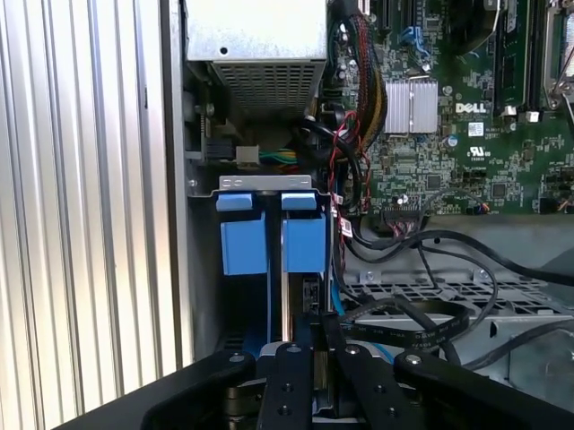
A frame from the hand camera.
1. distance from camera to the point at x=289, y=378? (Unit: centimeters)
9.5 centimeters.
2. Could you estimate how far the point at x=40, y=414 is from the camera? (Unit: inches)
Roughly 13.3 inches.
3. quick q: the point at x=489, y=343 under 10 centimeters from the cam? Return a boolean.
false
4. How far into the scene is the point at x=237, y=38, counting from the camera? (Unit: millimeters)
Its depth is about 156 millimeters.
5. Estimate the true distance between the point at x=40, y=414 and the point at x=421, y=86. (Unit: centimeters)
That's roughly 46.0 centimeters.
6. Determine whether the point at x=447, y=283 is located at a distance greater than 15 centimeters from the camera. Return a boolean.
true
